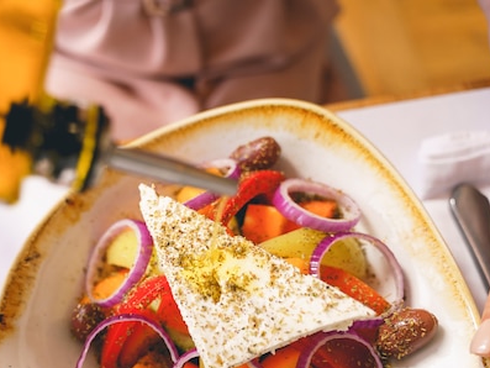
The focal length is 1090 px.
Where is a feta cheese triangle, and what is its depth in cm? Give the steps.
Pixel: (238, 288)
Opposite edges: (140, 206), (344, 327)
Apparent size = √((344 - 140)² + (327 - 206)²) = 237 px
Actual size ≈ 10.9 cm
Distance = focal length · actual size / apparent size = 1090 · 10.9 / 237 = 50.1 cm
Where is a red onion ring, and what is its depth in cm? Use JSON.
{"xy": [82, 367], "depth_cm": 53.0}
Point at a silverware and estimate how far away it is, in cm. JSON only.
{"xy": [478, 229], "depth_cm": 54.8}
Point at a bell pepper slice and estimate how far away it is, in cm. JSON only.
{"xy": [133, 332], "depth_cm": 52.2}
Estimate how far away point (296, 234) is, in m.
0.532
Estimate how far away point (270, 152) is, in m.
0.549
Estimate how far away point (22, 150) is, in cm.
38.1
